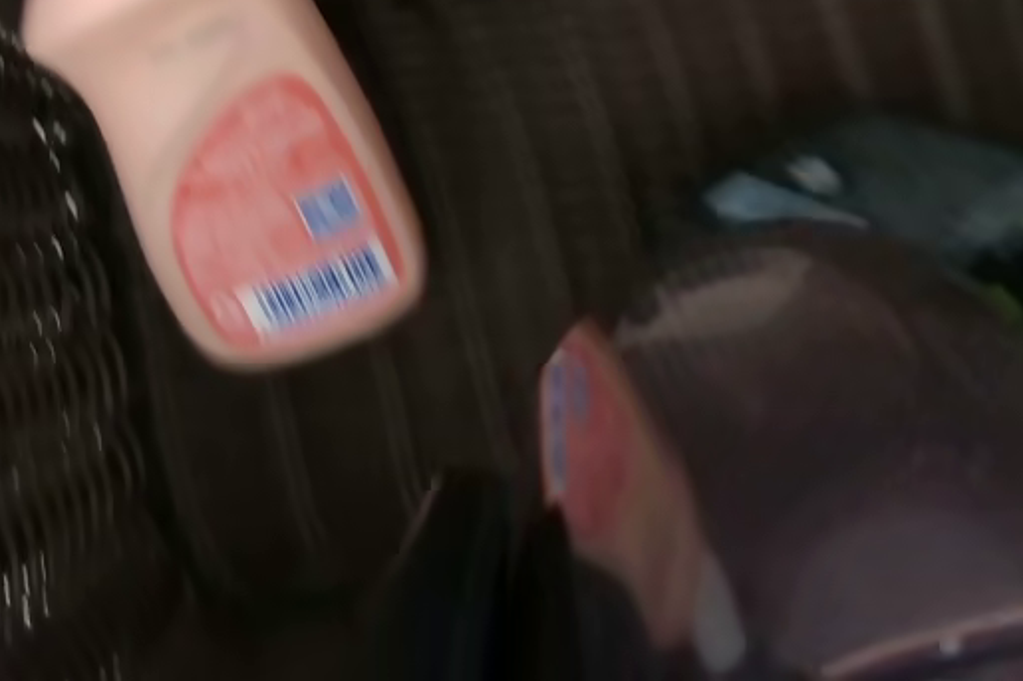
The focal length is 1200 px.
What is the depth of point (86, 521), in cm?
24.5
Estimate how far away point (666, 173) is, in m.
0.276
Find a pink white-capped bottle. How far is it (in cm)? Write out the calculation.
Location: (227, 145)
Opposite edges: (98, 122), (312, 4)
Span in the image = √((312 - 98)² + (122 - 4)²) = 244 px
Actual span ≈ 4.4 cm
Depth = focal length × actual span / span in the image = 1200 × 4.4 / 244 = 21.6 cm
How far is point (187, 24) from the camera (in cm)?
20.9
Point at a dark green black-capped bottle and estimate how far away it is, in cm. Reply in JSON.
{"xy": [972, 215], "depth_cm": 22.6}
